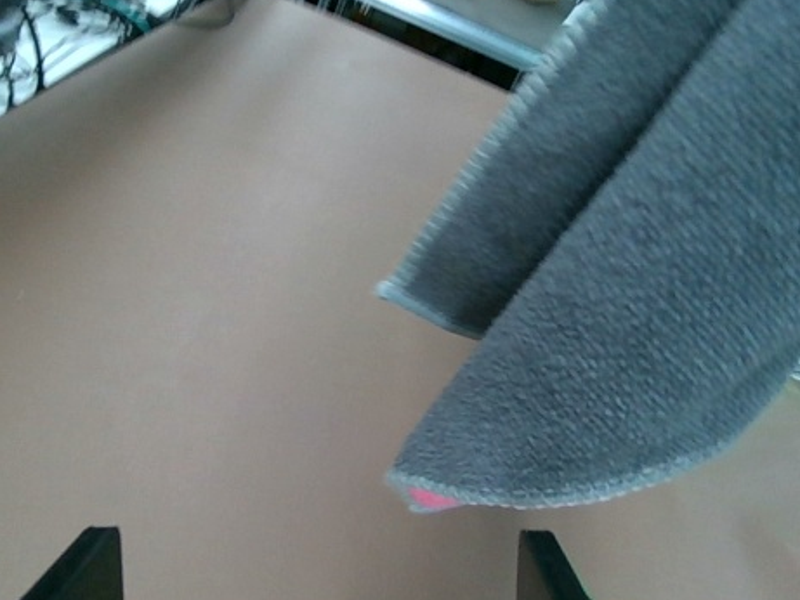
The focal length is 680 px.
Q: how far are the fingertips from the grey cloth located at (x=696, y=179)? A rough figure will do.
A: 13 cm
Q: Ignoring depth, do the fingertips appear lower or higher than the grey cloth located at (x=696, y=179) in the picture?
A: lower
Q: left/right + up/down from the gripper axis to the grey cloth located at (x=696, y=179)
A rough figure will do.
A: right 10 cm, then up 9 cm
